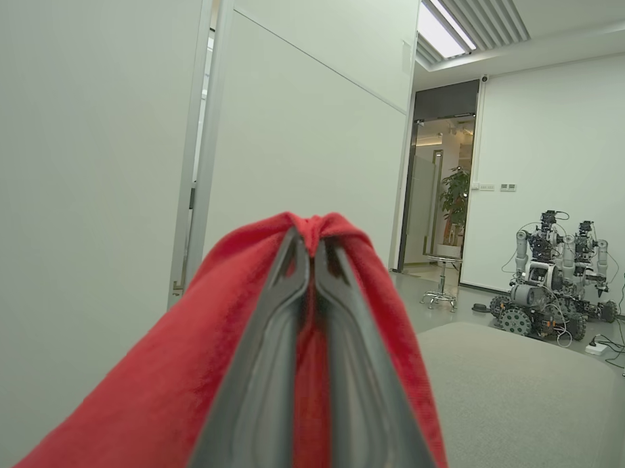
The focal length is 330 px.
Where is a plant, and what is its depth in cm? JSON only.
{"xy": [454, 182], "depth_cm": 428.8}
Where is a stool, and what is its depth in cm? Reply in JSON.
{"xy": [437, 295], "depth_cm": 322.7}
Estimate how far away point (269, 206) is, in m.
1.024
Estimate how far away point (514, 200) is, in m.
3.773
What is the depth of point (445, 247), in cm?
432.0
